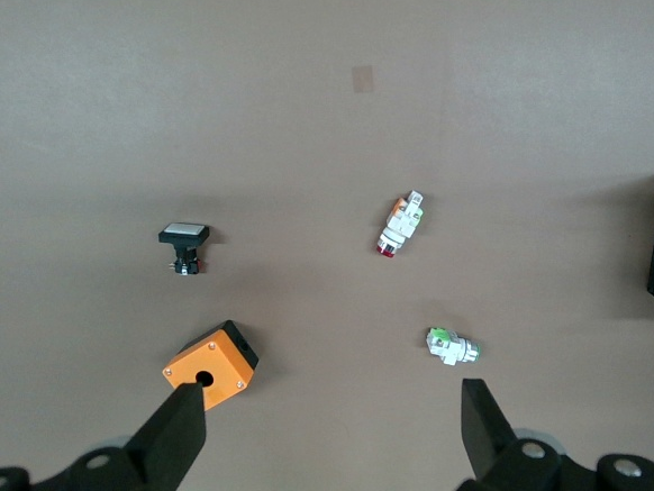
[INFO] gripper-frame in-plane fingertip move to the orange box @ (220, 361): 15.7 cm left; 12.5 cm down
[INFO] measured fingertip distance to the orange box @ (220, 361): 38.9 cm
